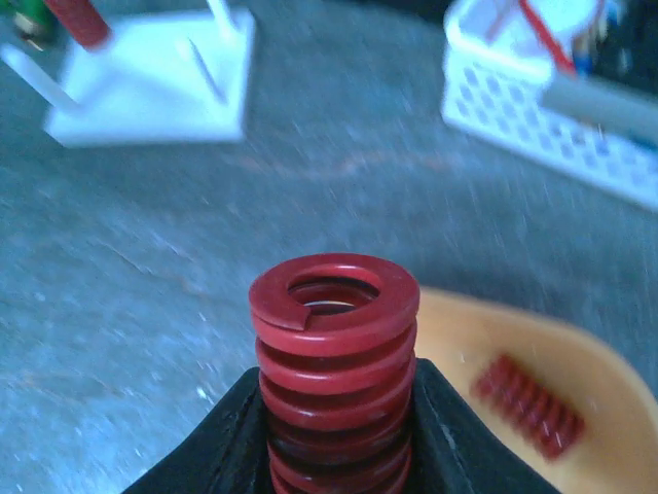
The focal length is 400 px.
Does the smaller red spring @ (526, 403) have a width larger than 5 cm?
no
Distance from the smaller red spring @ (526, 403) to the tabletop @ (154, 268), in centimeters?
approximately 24.3 cm
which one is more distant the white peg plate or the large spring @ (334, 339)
the white peg plate
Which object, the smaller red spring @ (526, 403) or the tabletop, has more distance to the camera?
the tabletop
